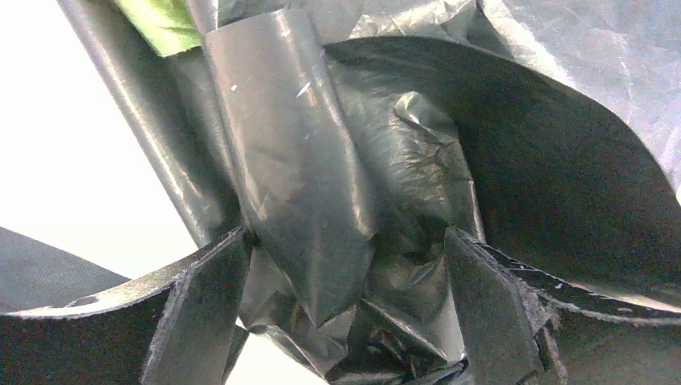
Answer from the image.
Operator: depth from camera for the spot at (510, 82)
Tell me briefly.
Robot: The spot at (510, 82) sits about 0.12 metres away.
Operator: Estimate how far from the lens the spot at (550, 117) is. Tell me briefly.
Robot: Roughly 0.12 metres.
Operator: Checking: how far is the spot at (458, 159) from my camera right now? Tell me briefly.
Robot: Depth: 0.14 metres.
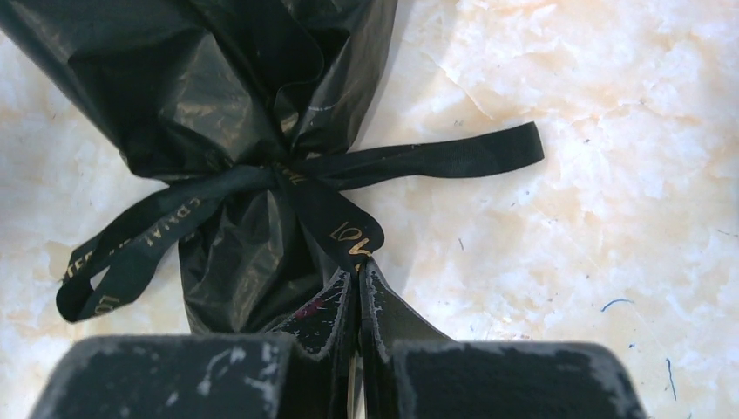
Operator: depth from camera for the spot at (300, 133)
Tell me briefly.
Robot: The spot at (300, 133) sits about 0.23 metres away.
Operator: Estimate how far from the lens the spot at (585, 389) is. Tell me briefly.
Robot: Roughly 0.03 metres.
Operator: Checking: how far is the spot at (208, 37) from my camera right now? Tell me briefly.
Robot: Depth: 0.20 metres.
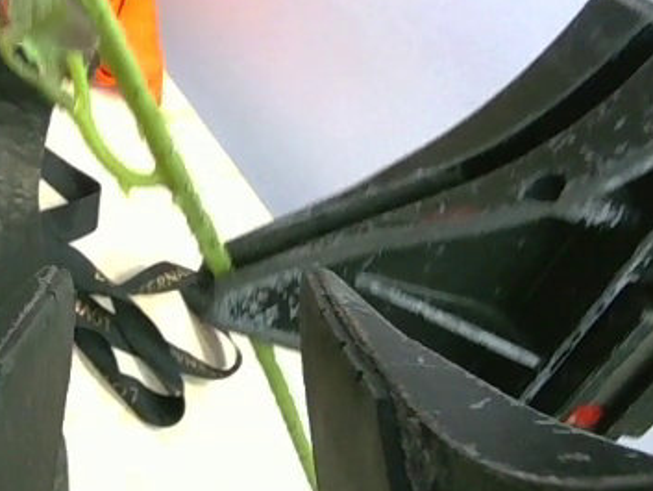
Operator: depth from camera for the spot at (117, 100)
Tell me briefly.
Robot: The spot at (117, 100) sits about 0.63 metres away.
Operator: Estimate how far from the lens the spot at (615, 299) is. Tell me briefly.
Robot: Roughly 0.19 metres.
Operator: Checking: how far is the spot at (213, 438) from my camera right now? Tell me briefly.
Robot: Depth: 0.53 metres.
